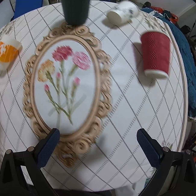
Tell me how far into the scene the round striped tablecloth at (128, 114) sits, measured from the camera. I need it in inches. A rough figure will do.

8

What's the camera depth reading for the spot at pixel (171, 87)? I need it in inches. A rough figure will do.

9

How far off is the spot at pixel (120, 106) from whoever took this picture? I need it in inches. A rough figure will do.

8

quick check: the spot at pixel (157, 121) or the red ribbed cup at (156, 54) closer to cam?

red ribbed cup at (156, 54)

